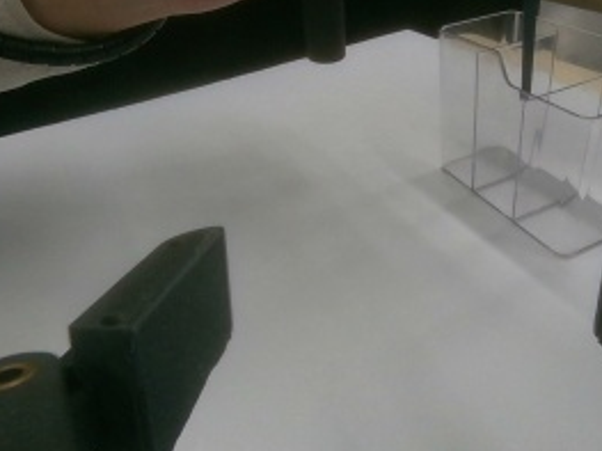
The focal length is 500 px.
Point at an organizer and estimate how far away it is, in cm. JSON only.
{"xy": [548, 147], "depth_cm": 25.4}
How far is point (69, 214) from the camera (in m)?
0.357
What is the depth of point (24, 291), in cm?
29.3
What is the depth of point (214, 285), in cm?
8.8
